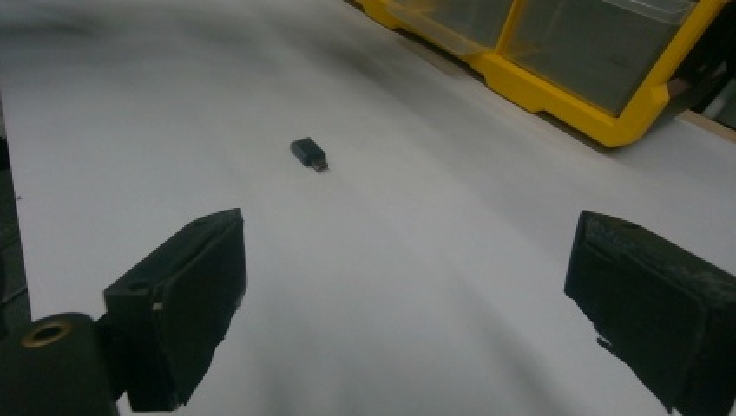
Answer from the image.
range to pixel (348, 253): 18 cm
pixel (257, 361) compared to pixel (328, 149), nearer: pixel (257, 361)
pixel (367, 217) distance to camera: 20 cm
Distance (pixel (349, 269), pixel (420, 290)): 3 cm
viewer distance to pixel (330, 309): 16 cm
